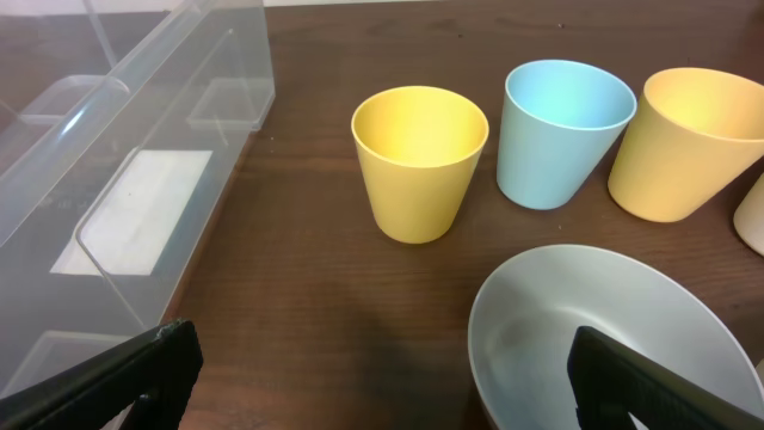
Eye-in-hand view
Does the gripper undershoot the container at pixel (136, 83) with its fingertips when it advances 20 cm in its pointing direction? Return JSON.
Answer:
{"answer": false}
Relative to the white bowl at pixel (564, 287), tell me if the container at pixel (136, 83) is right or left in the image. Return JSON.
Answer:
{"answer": "left"}
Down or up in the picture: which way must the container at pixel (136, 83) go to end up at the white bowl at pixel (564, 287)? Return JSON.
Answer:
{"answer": "down"}
